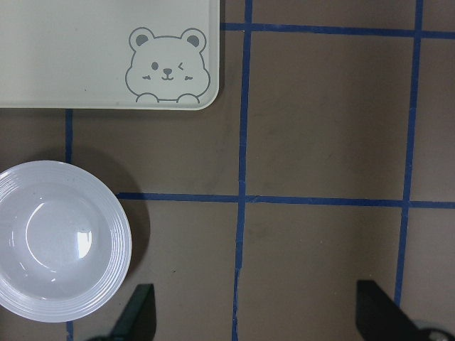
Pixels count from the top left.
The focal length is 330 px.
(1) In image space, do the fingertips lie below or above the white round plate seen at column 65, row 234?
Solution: below
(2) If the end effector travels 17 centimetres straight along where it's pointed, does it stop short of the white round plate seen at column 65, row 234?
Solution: yes
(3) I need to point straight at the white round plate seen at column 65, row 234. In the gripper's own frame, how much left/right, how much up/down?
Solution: left 24.4 centimetres, then down 6.1 centimetres
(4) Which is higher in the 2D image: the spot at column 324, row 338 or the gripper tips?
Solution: the gripper tips
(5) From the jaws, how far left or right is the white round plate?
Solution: left 24.4 centimetres
